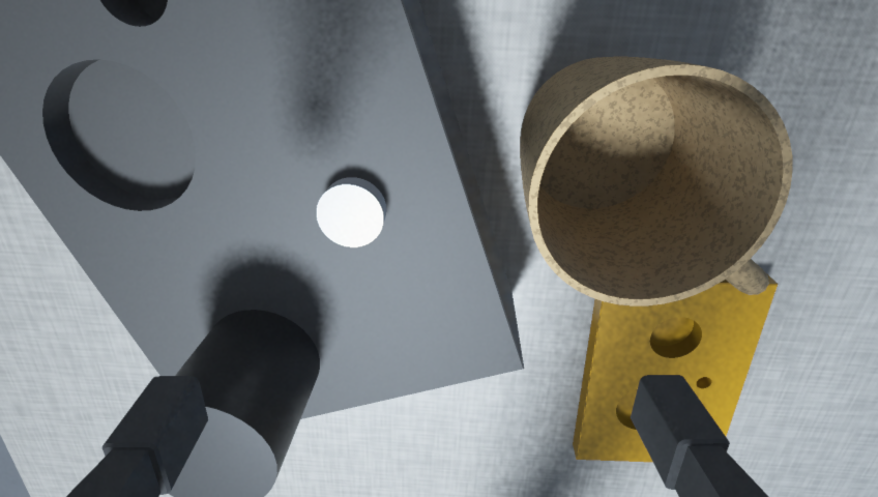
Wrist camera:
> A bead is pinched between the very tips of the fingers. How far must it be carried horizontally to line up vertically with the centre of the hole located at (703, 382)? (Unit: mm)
161
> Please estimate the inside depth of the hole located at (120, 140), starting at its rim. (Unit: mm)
12
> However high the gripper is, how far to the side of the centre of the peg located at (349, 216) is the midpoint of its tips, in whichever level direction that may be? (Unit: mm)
32
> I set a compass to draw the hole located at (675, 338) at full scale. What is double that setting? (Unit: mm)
24
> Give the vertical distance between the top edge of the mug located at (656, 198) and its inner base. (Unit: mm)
68
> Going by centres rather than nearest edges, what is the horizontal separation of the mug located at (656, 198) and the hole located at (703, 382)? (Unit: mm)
138
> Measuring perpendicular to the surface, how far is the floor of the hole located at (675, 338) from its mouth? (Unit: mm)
10
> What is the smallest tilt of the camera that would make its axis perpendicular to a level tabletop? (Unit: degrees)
26
